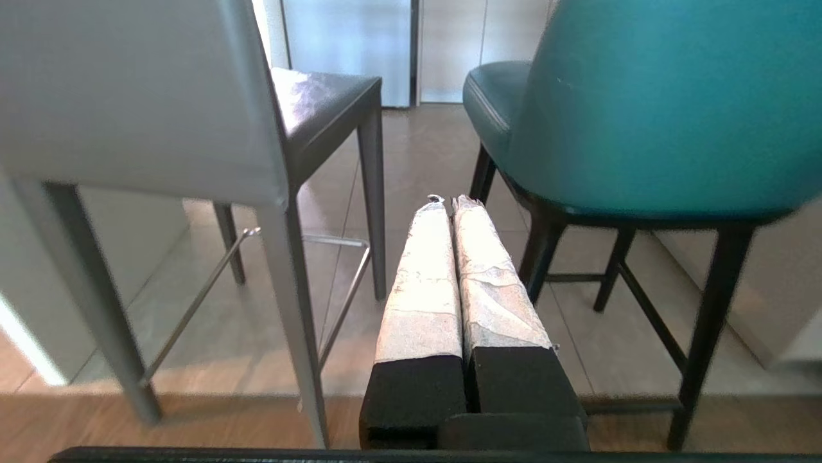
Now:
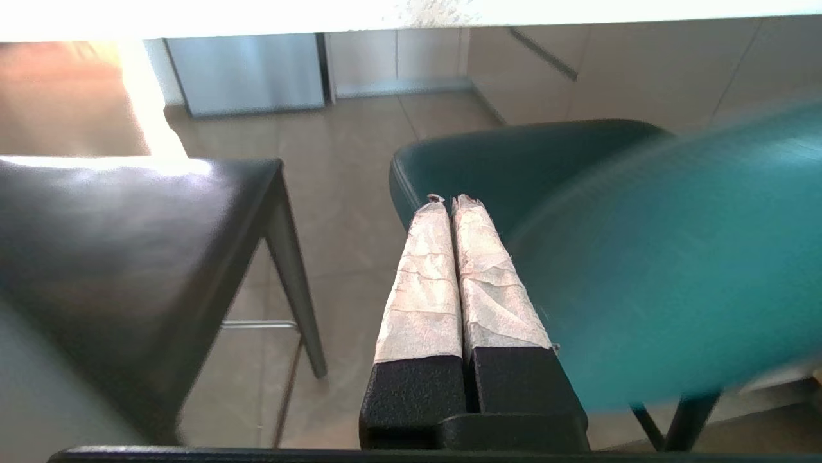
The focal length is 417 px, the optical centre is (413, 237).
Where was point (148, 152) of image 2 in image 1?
hidden
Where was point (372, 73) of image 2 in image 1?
[455, 82]
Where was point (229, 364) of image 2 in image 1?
[306, 279]
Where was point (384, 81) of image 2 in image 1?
hidden
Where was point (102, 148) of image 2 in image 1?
hidden
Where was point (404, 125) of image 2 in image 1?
hidden
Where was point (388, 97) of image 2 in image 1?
hidden
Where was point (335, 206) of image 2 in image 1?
[409, 181]
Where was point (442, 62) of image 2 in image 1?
hidden
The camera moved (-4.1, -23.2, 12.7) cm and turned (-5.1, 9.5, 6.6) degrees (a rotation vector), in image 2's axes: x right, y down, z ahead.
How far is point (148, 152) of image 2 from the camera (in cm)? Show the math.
In image 1: hidden, so can't triangulate
Estimated depth ≈ 159.1 cm
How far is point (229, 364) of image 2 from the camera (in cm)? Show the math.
In image 1: (306, 279)
Lens distortion: small
Without the rotation = (306, 279) rotated by (5.1, -9.5, -6.6) degrees = (233, 260)
Shift in y = 260 - 364 = -104 px
Pixels from centre = 260 - 237 = 23 px
Depth = (focal length × move down - pixels from centre × move ahead) / shift = (417 × (-23.2) - 23 × 12.7) / (-104) = (-9674.4 - 292.1) / (-104) = -9966.5 / (-104) = 95.8 cm
